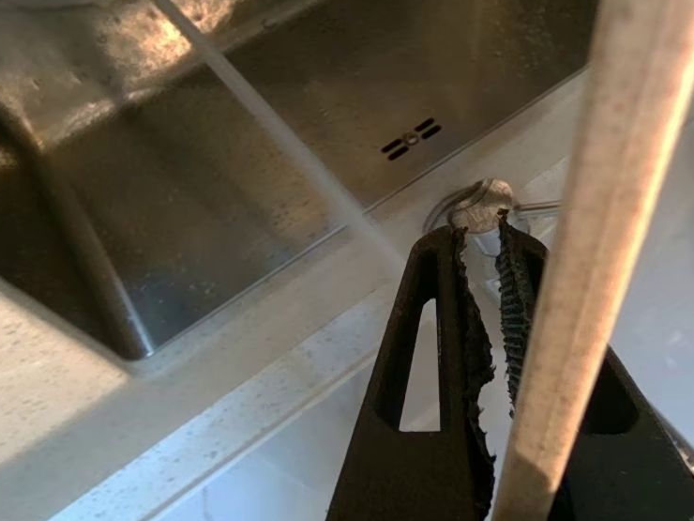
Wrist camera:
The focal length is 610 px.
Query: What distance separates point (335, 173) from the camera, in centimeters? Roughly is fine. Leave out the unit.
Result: 46
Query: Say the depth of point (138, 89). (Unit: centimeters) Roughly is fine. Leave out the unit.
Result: 50
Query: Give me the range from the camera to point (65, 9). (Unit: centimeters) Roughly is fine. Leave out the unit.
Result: 43
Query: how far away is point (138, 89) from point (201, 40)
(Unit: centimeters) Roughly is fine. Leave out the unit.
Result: 6
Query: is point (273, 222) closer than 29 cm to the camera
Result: No.
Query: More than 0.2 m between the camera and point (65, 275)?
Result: Yes.
